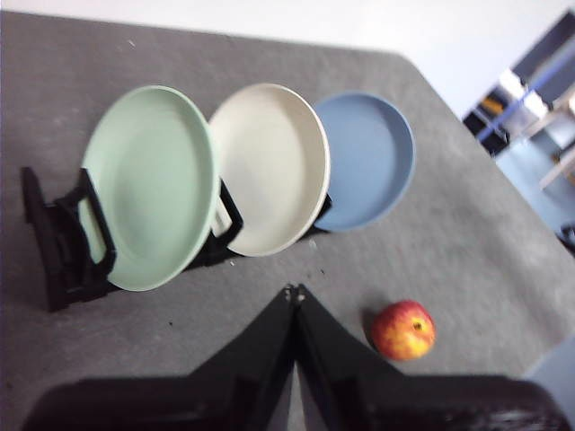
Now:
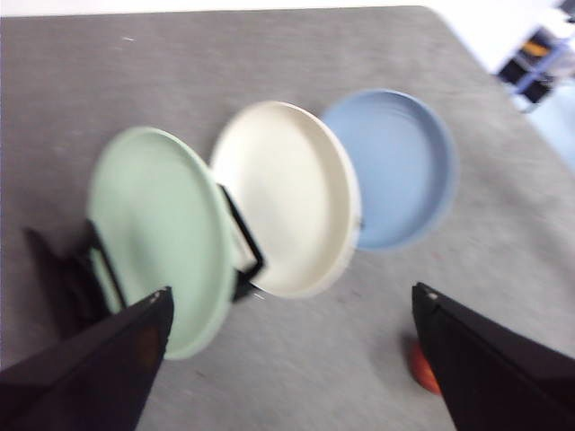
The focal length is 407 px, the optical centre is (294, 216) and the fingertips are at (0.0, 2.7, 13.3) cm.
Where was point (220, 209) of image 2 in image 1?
[212, 159]
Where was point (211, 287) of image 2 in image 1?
[190, 233]
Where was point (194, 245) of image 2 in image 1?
[181, 193]
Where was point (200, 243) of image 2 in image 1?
[187, 190]
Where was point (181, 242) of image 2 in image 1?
[168, 192]
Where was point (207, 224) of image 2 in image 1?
[196, 174]
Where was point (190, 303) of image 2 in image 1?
[169, 247]
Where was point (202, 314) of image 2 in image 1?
[179, 256]
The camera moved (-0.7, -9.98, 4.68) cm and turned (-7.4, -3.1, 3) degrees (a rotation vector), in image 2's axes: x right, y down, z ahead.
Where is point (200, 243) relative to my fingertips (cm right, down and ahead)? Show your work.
In image 1: (187, 190)
Lens distortion: small
Without the rotation = (187, 190) rotated by (7.4, 3.1, -3) degrees = (206, 142)
Parallax in y = 142 − 243 = -101 px
Pixels from centre = 142 − 216 = -74 px
Depth = (focal length × move down − pixels from centre × move ahead) ÷ parallax = (407 × (-9.98) − (-74) × 4.68) ÷ (-101) = (-4061.86 − (-346.32)) ÷ (-101) = -3715.54 ÷ (-101) = 36.8 cm
Right of the camera = (x − centre x) × depth ÷ focal length = (200 − 294) × 36.8 ÷ 407 = -8.5 cm
Down from the camera = (y − centre y) × depth ÷ focal length = (243 − 216) × 36.8 ÷ 407 = 2.4 cm
Offset = (right, down, depth) − fingertips = (-8.5, 2.4, 36.8) − (0.0, 2.7, 13.3) = (-8.5, -0.3, 23.5) cm
Between the fingers? no
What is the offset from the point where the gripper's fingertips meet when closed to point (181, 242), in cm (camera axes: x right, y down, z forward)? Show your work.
In image 1: (168, 192)
Lens distortion: small
Without the rotation = (168, 192) rotated by (7.4, 3.1, -3) degrees = (188, 145)
Parallax in y = 145 − 242 = -97 px
Pixels from centre = 145 − 216 = -71 px
Depth = (focal length × move down − pixels from centre × move ahead) ÷ parallax = (407 × (-9.98) − (-71) × 4.68) ÷ (-97) = (-4061.86 − (-332.28)) ÷ (-97) = -3729.58 ÷ (-97) = 38.4 cm
Right of the camera = (x − centre x) × depth ÷ focal length = (181 − 294) × 38.4 ÷ 407 = -10.7 cm
Down from the camera = (y − centre y) × depth ÷ focal length = (242 − 216) × 38.4 ÷ 407 = 2.5 cm
Offset = (right, down, depth) − fingertips = (-10.7, 2.5, 38.4) − (0.0, 2.7, 13.3) = (-10.7, -0.2, 25.1) cm
Between the fingers? no
